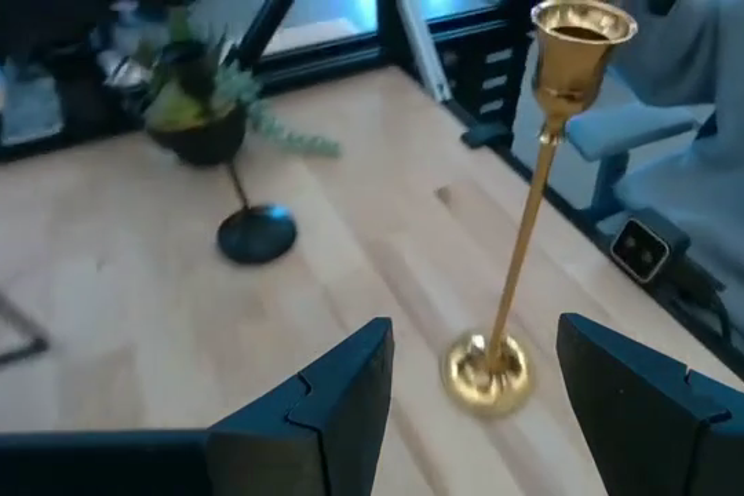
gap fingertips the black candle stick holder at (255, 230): 0.325 m
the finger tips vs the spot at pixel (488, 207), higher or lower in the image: lower
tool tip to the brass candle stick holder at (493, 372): 0.210 m
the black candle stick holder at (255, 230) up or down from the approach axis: down
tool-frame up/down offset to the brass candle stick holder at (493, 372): 0.127 m down
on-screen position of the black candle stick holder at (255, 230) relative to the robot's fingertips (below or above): above
